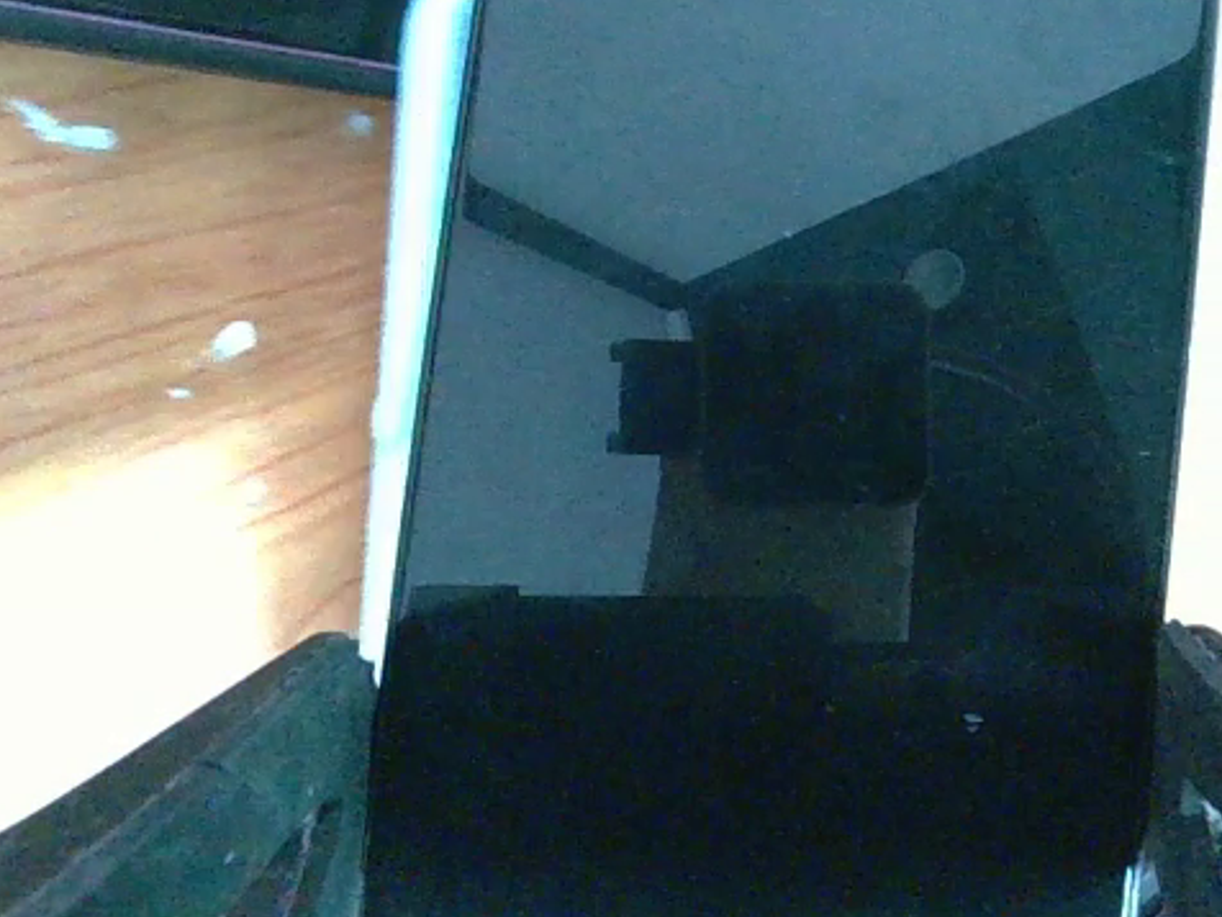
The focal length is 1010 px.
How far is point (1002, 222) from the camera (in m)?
0.09
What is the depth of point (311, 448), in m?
0.14
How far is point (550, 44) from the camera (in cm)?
9.3
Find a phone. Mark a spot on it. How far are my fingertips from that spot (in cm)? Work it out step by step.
Where the fingertips would meet: pixel (755, 692), depth ~ 9.5 cm
Phone: pixel (871, 116), depth ~ 9.2 cm
Ahead = object depth - fingertip depth = 9.2 - 9.5 = -0.3 cm
Right of the fingertips ~ 1.1 cm
Down from the fingertips ~ -5.4 cm
Total distance = sqrt(ahead**2 + right**2 + down**2) = sqrt((-0.3)**2 + 1.1**2 + (-5.4)**2) = 5.5 cm
